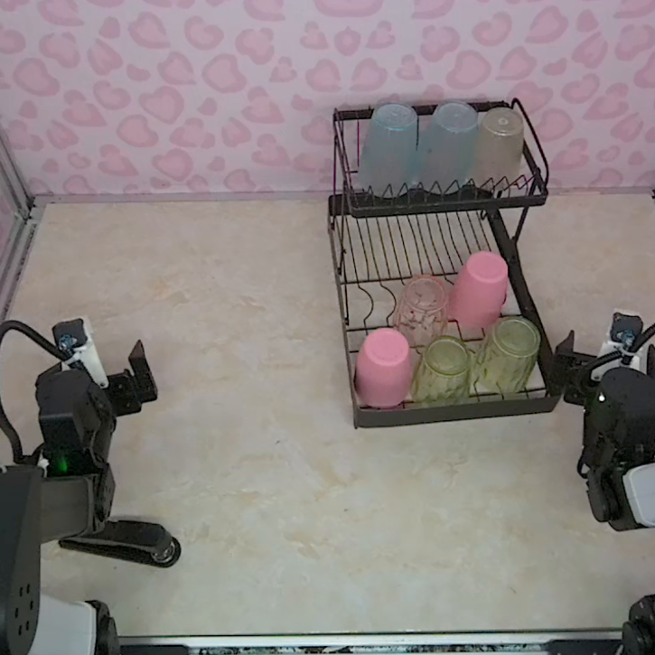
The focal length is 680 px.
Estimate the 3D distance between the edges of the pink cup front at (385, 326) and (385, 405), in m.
0.116
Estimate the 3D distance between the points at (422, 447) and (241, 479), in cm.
24.9
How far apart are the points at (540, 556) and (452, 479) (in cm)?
13.6
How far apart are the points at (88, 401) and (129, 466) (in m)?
0.240
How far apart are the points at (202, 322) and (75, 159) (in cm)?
39.6
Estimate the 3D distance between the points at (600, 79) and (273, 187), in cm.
58.3
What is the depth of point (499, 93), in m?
1.102
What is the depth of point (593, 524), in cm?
86.5
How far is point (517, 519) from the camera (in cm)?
86.9
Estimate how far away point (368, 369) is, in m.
0.888
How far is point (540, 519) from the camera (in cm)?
86.8
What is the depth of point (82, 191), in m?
1.255
